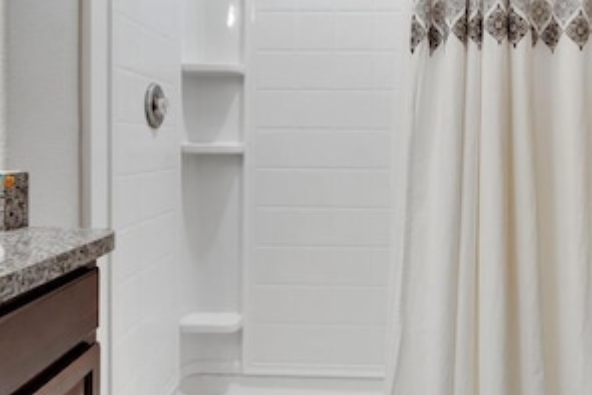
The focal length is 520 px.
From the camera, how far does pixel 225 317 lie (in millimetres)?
2410

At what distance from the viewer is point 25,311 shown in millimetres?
775

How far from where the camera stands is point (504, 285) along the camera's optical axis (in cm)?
136

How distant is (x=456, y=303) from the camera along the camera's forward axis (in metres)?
1.42

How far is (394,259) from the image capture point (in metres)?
1.47

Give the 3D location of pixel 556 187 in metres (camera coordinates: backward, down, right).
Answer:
(-1.39, -0.03, 0.73)

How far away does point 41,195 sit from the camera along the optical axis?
1.31m

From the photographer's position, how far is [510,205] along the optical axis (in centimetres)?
139

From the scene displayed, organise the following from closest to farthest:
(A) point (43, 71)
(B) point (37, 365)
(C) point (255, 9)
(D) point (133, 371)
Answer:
1. (B) point (37, 365)
2. (A) point (43, 71)
3. (D) point (133, 371)
4. (C) point (255, 9)

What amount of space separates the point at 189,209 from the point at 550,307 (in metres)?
1.55

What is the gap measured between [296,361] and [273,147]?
0.96 m

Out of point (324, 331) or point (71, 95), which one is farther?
point (324, 331)

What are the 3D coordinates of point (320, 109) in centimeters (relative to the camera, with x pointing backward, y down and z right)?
(-227, -40, 11)

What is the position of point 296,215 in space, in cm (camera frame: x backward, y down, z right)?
(-234, 7, 1)

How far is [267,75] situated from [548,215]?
1.34m

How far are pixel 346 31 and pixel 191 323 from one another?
1.45m

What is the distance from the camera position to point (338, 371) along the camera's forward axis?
234 centimetres

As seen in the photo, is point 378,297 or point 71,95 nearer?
point 71,95

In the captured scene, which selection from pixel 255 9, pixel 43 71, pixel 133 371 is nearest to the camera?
pixel 43 71

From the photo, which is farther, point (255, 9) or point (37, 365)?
point (255, 9)

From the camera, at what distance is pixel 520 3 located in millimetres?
1337

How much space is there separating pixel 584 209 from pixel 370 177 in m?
1.04

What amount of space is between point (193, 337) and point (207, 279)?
261 millimetres
